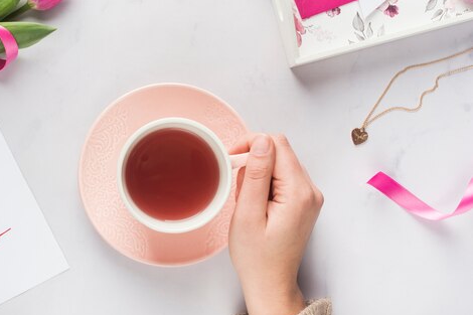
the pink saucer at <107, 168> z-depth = 68.5 centimeters
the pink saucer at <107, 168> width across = 13.7 centimeters
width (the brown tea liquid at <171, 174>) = 7.2 centimeters
